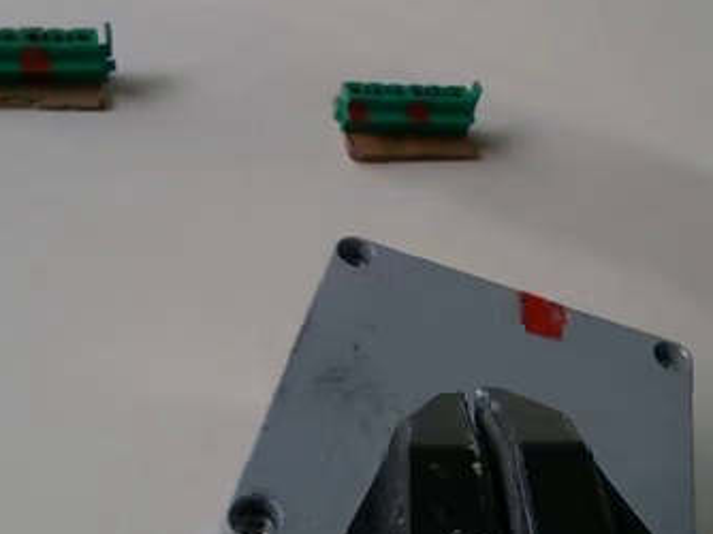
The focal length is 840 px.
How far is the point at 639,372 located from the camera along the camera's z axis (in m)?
0.17

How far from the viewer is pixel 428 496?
67mm

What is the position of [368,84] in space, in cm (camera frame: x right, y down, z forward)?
(0.4, -5.8, 27.9)

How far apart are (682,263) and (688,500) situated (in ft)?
0.50

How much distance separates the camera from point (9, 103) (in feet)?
0.86

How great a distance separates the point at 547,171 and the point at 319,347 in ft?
0.56

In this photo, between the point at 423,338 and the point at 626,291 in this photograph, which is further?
the point at 626,291

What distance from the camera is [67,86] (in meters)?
0.27

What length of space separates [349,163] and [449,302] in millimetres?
121

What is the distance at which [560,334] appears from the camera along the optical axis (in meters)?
0.17

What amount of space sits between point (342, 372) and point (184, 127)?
14.9 centimetres

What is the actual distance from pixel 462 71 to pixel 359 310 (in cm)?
19.2

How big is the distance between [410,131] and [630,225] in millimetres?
82

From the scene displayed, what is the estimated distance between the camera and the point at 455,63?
33.1 centimetres

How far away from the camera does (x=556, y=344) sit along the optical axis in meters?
0.17

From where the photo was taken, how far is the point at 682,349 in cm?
17.2

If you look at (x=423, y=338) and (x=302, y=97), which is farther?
(x=302, y=97)

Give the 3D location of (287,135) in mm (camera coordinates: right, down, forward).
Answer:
(-22, -42, 282)

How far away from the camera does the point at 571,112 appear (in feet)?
1.07

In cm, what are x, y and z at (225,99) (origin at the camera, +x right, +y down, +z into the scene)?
(-4.3, -5.5, 28.8)
